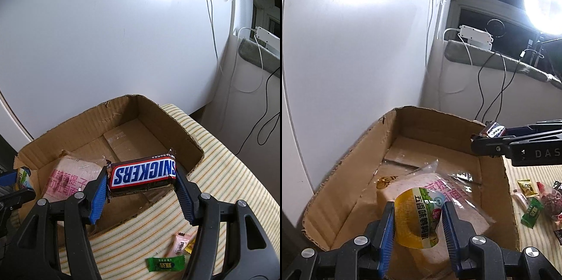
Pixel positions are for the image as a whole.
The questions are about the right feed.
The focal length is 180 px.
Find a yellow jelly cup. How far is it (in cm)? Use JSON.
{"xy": [417, 220], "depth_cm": 10.6}
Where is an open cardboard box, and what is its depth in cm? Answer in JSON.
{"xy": [365, 156], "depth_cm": 21.3}
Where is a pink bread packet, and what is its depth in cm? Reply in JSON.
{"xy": [452, 194], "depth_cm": 17.5}
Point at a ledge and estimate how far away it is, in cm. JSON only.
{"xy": [496, 57], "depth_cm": 52.5}
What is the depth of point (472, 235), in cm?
8.4
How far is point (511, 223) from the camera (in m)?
0.141
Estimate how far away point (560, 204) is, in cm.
20.3
